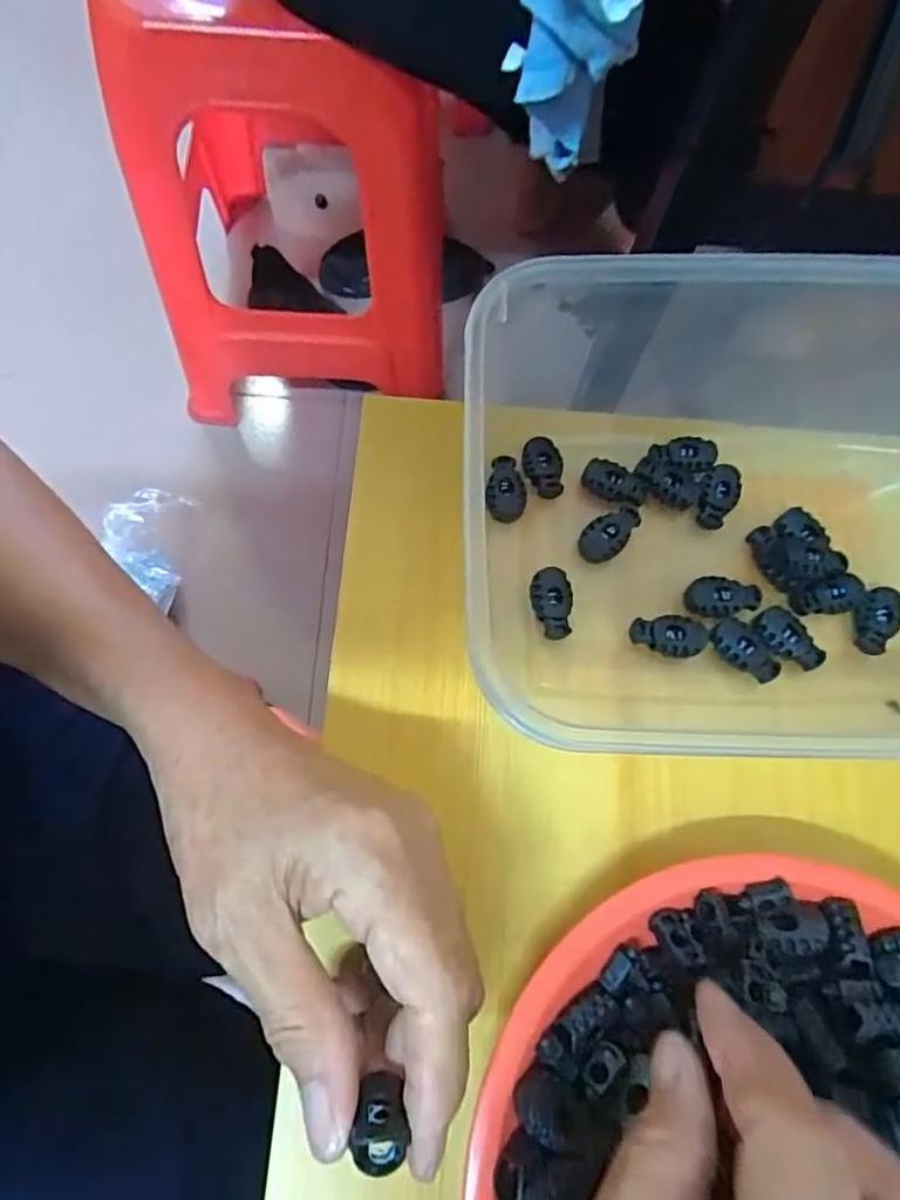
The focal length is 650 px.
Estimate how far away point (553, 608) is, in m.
0.261
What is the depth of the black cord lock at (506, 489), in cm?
28.5
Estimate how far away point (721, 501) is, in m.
0.278
